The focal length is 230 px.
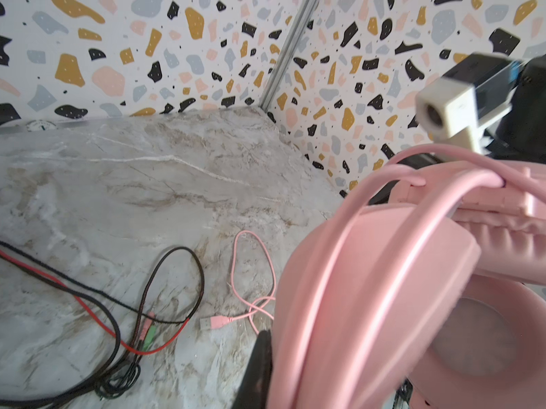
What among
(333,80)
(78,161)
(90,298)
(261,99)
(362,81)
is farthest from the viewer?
(261,99)

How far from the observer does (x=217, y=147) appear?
598 mm

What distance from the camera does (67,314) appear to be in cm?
28.9

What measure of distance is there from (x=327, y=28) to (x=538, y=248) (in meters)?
0.78

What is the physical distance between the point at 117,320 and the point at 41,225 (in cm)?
16.8

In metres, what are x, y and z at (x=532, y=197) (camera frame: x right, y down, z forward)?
(0.104, -0.003, 0.087)

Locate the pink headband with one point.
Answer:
[331,301]

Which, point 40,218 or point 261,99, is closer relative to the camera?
point 40,218

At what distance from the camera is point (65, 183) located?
380 mm

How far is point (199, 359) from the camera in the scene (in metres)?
0.32

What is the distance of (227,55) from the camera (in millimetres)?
626

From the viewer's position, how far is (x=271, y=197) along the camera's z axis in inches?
22.96

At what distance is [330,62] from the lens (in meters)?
0.71

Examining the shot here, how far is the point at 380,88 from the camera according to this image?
654 millimetres

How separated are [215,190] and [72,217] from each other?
23.8 cm

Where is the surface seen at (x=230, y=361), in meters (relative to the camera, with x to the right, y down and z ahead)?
(-0.062, 0.219, 0.334)

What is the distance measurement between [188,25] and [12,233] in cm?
46.1

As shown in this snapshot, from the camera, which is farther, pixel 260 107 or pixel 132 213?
pixel 260 107
